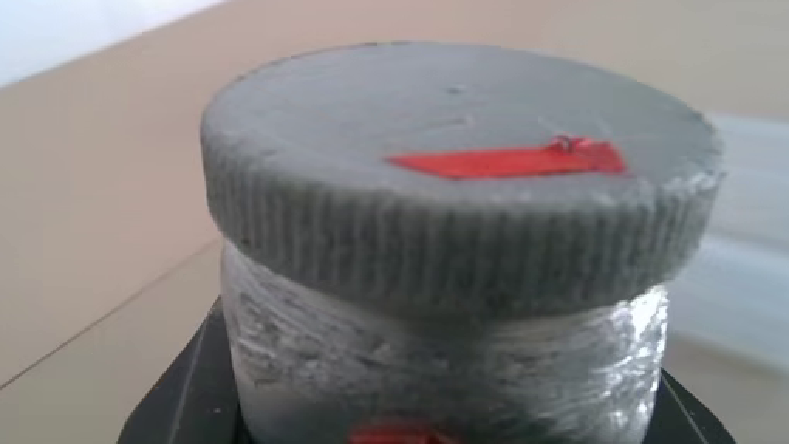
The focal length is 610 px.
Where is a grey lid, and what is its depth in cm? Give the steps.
Pixel: (492, 248)
Edge pixels: (203, 161), (714, 195)
Apparent span = sqrt((714 - 203)**2 + (195 - 161)**2) = 512 px
True span ~ 4.7 cm
Depth = focal length * true span / apparent span = 610 * 4.7 / 512 = 5.6 cm
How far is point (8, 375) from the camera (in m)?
0.251
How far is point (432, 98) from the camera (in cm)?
6.4
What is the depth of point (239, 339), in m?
0.061
